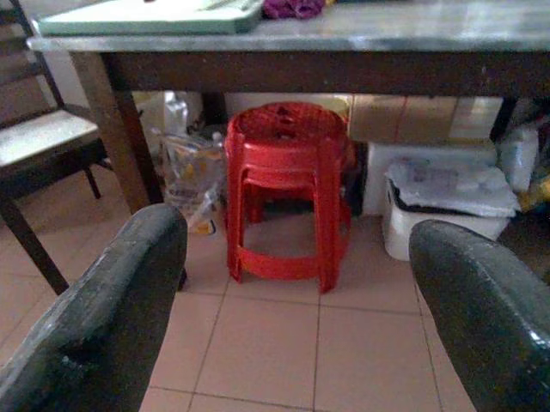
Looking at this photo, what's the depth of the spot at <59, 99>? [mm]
about 1104 mm
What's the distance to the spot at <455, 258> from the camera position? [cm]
about 7.8 cm
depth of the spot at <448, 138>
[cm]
about 108.0 cm
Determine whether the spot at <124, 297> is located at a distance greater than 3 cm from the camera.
yep
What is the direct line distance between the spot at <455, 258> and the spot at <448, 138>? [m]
about 1.136 m
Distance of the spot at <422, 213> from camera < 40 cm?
nope
